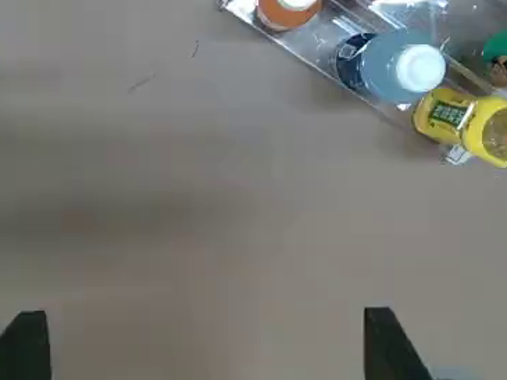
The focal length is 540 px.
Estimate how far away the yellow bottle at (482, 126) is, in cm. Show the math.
True size ≈ 5.7 cm
Edges: (471, 152), (495, 97)
Size in the image = √((495 − 471)² + (152 − 97)²) = 60 px
Distance = focal length × true size ÷ size in the image = 540 × 5.7 ÷ 60 = 51.3 cm
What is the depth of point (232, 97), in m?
0.668
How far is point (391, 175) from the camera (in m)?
0.681
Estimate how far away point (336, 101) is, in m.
0.669
